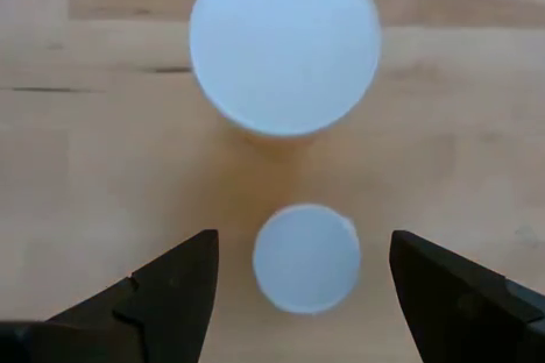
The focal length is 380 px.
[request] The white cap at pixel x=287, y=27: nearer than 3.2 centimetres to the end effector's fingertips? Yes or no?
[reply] no
